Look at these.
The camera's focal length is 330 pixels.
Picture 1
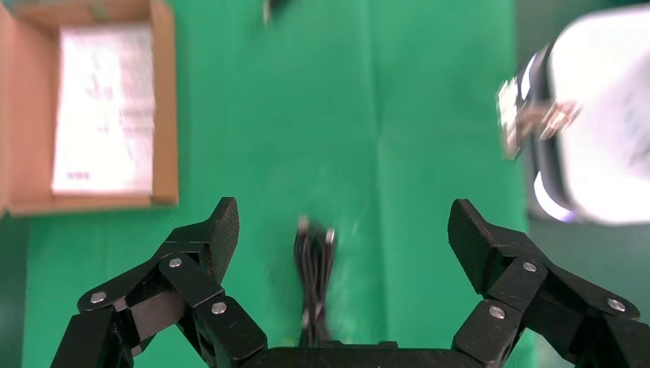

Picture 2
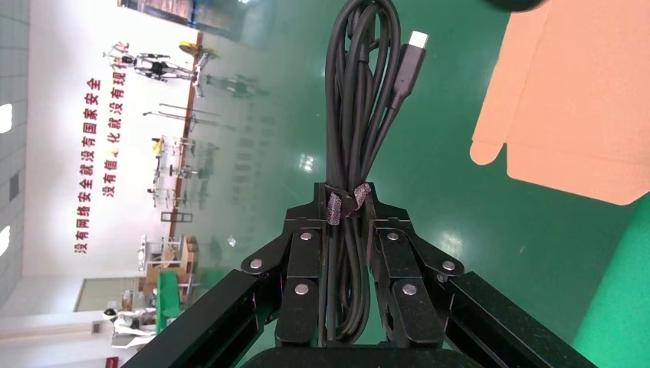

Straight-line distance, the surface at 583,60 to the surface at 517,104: 8.9cm.
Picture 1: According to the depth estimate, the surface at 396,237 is 35.6cm from the camera.
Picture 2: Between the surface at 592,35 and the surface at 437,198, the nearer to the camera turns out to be the surface at 592,35.
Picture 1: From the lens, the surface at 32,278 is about 40.0cm away.
